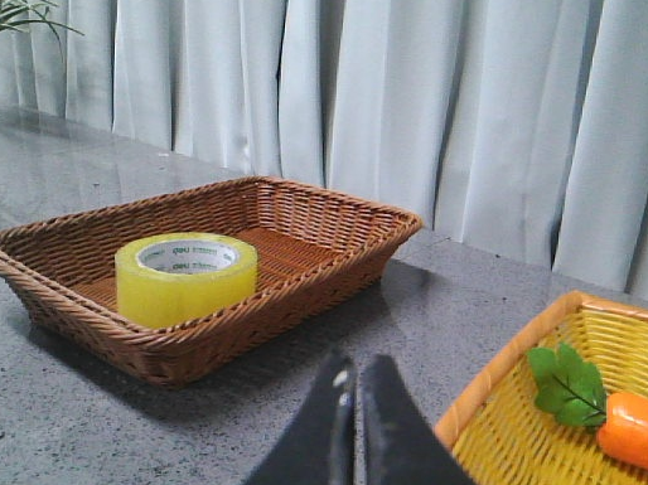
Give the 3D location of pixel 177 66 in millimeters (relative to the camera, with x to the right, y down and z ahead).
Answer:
(-250, -302, 1069)

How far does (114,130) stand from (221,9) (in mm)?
408

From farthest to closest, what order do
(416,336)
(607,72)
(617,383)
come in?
(607,72)
(416,336)
(617,383)

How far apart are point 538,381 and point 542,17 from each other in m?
0.40

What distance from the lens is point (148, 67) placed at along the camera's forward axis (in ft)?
3.57

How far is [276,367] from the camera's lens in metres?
0.47

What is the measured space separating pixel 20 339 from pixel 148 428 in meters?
0.16

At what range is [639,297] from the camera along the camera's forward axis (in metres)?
0.65

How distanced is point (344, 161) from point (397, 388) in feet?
2.51

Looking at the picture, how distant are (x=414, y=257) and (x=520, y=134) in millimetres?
177

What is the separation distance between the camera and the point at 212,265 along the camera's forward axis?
545 mm

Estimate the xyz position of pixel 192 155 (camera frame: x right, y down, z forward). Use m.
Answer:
(-0.227, -0.151, 1.080)

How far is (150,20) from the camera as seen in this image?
104.2 centimetres

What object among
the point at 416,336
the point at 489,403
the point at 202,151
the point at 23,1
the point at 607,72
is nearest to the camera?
the point at 489,403

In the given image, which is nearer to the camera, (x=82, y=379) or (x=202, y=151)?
(x=82, y=379)

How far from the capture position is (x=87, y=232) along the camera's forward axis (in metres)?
0.57

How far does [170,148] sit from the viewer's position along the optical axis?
112.0 centimetres

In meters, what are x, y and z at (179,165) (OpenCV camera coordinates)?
(-0.234, -0.125, 1.016)

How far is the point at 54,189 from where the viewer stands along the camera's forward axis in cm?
85.8

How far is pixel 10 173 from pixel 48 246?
44.0 centimetres

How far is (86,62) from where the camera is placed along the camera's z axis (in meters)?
1.22

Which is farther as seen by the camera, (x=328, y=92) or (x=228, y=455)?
(x=328, y=92)
